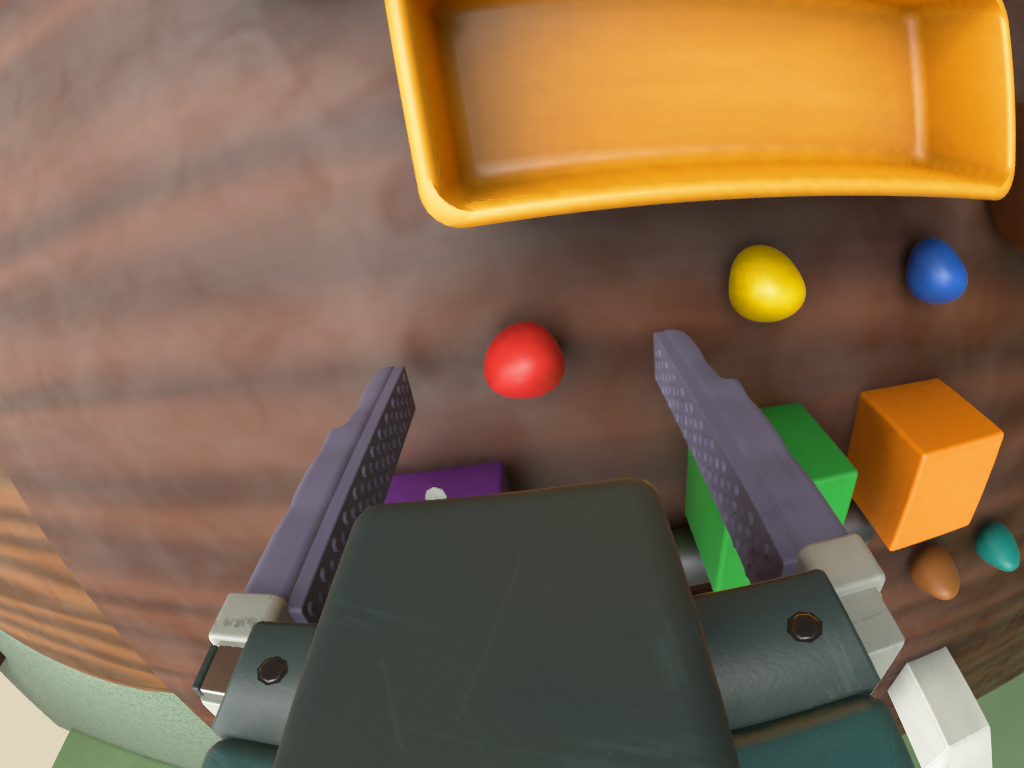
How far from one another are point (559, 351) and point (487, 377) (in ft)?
0.080

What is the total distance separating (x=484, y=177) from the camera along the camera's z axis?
150mm

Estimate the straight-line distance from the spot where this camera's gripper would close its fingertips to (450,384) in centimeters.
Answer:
3.6

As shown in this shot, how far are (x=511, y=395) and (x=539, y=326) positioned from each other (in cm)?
2.4

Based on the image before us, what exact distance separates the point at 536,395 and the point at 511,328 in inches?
0.91

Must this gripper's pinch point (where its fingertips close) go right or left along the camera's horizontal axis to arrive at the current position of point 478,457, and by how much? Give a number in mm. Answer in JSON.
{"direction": "left", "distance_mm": 19}

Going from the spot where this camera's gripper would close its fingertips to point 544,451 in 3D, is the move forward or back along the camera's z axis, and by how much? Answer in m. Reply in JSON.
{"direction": "forward", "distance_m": 0.034}

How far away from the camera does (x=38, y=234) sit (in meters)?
0.158

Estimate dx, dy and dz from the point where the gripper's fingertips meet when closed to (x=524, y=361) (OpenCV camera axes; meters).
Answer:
(-0.002, -0.003, -0.010)

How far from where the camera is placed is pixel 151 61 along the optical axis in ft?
0.430

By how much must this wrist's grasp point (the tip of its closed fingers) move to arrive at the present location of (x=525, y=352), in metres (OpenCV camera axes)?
(-0.002, -0.006, -0.010)

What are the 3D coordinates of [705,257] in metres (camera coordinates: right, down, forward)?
(0.066, -0.043, 0.166)

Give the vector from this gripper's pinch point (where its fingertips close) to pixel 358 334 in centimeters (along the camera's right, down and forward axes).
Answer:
(-6.1, -1.4, 1.2)

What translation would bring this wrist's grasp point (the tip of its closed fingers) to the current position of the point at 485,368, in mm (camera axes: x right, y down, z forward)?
(-15, -1, -2)

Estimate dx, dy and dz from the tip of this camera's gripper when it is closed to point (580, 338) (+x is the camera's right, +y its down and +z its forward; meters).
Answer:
(0.018, -0.012, 0.012)

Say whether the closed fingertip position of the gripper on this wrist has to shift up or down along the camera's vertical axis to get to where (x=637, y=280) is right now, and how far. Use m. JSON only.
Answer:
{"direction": "up", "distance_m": 0.031}

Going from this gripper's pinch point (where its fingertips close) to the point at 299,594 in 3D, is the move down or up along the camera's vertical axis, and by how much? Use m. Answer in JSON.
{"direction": "down", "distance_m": 0.042}

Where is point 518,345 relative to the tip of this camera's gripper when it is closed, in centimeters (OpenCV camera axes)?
(-0.4, -0.8, -0.8)

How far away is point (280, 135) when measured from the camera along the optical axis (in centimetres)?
14.8

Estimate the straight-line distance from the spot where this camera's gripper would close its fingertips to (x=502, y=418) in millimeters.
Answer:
33
